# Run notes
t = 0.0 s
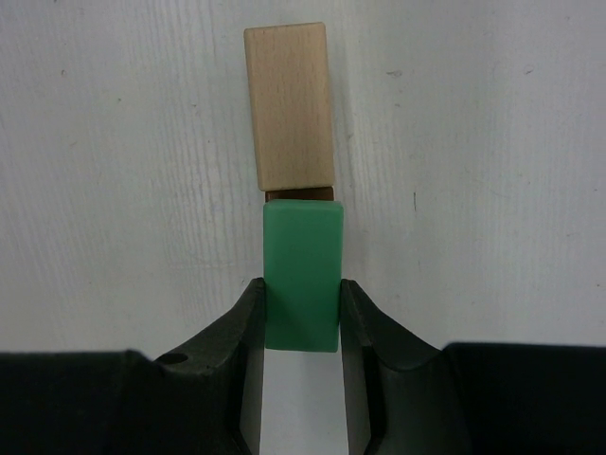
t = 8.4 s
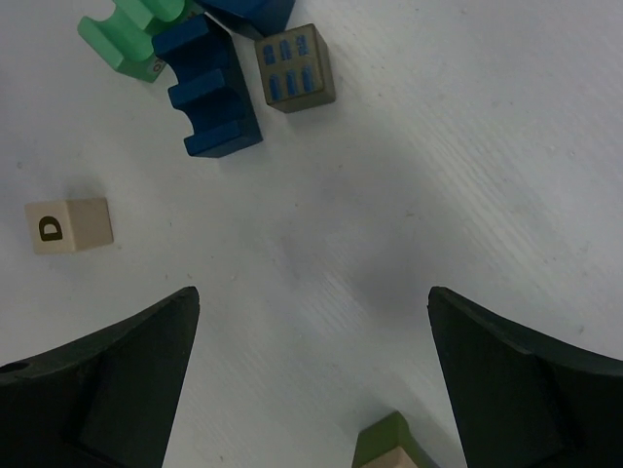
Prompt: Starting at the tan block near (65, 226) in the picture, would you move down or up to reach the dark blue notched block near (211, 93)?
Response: up

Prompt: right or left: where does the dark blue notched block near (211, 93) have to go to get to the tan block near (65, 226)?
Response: left

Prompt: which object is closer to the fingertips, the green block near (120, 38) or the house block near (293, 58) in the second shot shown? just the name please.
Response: the house block

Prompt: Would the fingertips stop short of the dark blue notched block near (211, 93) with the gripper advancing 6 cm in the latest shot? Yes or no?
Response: yes

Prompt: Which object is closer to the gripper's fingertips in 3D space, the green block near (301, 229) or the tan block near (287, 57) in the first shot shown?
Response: the green block

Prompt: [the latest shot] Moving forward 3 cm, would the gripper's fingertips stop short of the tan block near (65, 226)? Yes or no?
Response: yes

